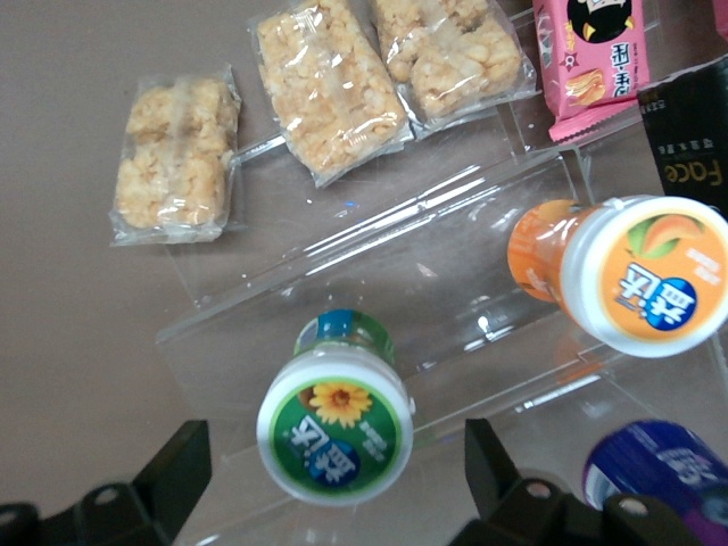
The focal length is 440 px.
**Do you have the green gum in sight? (Y/N)**
Y

**Can you see the orange-lidded bottle? (Y/N)**
Y

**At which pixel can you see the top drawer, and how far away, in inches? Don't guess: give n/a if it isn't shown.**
n/a

